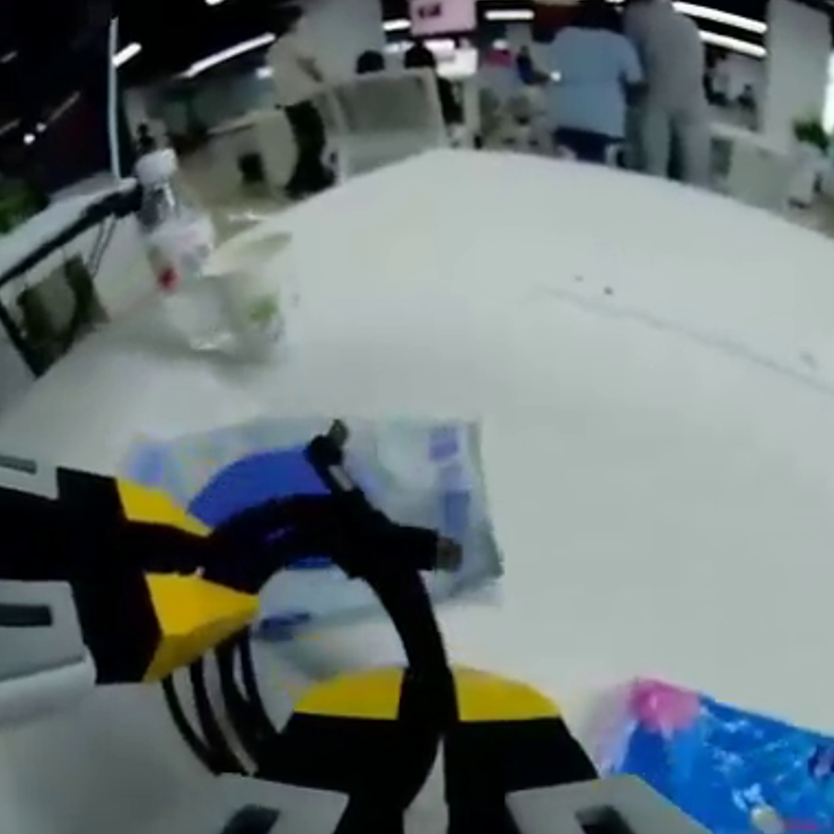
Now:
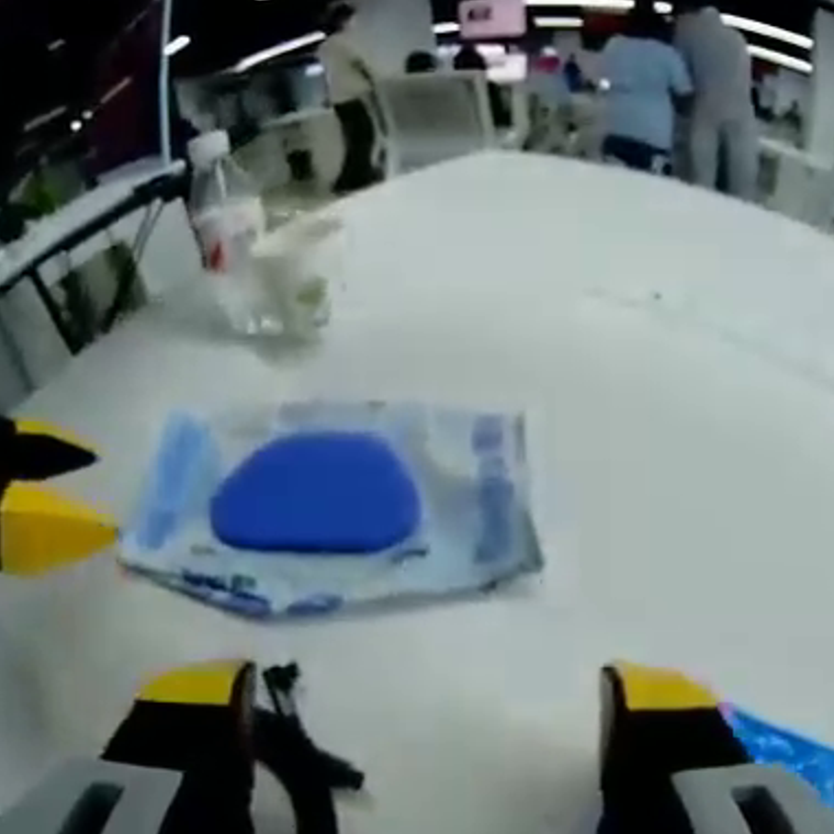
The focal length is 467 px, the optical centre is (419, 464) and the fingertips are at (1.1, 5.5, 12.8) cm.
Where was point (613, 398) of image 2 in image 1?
[568, 399]
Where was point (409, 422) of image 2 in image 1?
[365, 435]
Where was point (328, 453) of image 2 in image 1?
[287, 470]
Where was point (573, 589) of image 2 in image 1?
[535, 590]
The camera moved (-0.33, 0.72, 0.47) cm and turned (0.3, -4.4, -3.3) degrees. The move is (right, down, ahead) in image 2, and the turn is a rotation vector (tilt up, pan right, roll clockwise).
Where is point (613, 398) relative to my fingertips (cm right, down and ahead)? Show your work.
Same point in image 1: (568, 399)
Lens distortion: too large to triangulate
Depth by eye ≈ 27.3 cm
Right of the camera ≈ 12.1 cm
Down from the camera ≈ -4.2 cm
Offset = (right, down, depth) - fingertips = (12.1, -4.2, 27.3) - (1.1, 5.5, 12.8) = (11.0, -9.7, 14.5) cm
Would the fingertips close on that exact spot? no
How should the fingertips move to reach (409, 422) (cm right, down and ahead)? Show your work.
Same point in image 1: (365, 435)
Lens distortion: small
With the camera's turn undone = (365, 435) rotated by (-0.3, 4.4, 3.3) degrees = (403, 436)
Disparity in y = 436 - 422 = 14 px
Pixels from centre = 436 - 464 = -28 px
Depth = (focal length × move down - pixels from centre × move ahead) / disparity = (467 × 0.72 - (-28) × 0.47) / 14 = (336.24 - (-13.16)) / 14 = 349.4 / 14 = 25.0 cm
Right of the camera = (x - centre x) × depth / focal length = (409 - 419) × 25.0 / 467 = -0.5 cm
Down from the camera = (y - centre y) × depth / focal length = (422 - 464) × 25.0 / 467 = -2.2 cm
Offset = (right, down, depth) - fingertips = (-0.5, -2.2, 25.0) - (1.1, 5.5, 12.8) = (-1.6, -7.7, 12.2) cm
Would the fingertips close on that exact spot? no
